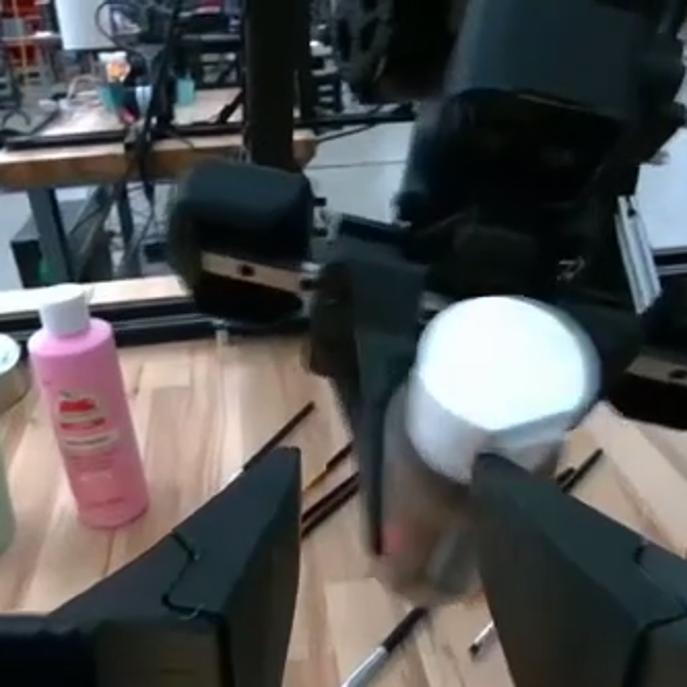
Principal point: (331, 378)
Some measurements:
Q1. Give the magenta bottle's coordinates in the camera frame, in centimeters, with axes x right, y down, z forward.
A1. -15.2, -1.8, 39.0

